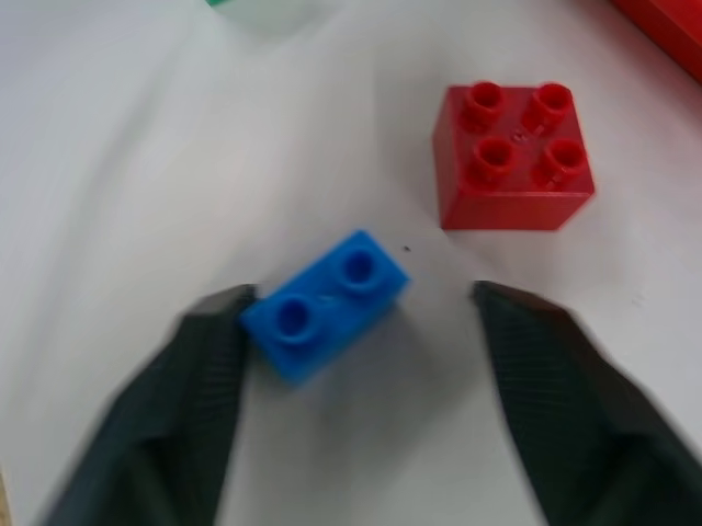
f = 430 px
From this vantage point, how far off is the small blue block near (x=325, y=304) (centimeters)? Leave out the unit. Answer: 9
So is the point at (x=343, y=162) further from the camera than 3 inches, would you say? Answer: yes
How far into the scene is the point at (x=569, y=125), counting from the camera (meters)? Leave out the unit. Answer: 0.10
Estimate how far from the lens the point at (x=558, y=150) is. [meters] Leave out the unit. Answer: 0.10
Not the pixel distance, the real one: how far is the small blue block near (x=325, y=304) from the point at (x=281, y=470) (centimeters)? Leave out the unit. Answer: 4
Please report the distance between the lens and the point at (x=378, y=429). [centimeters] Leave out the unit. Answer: 10
